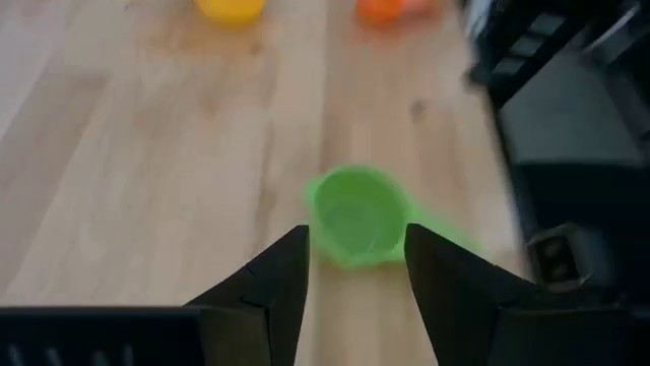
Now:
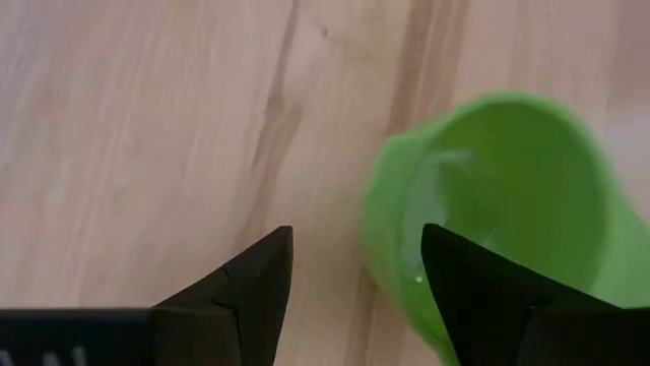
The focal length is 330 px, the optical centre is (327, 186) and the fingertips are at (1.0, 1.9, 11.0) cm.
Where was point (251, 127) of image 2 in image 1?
[251, 206]
